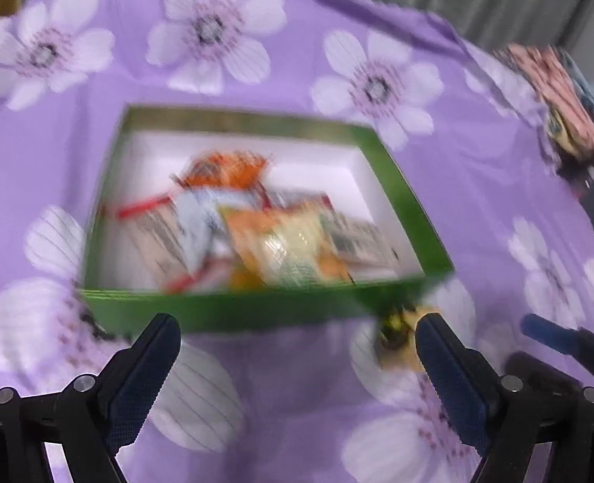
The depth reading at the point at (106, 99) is 37 centimetres.
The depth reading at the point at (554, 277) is 42 centimetres.
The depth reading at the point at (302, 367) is 24 centimetres.
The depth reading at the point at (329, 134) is 35 centimetres.
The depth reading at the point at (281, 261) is 21 centimetres.
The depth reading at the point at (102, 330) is 21 centimetres.
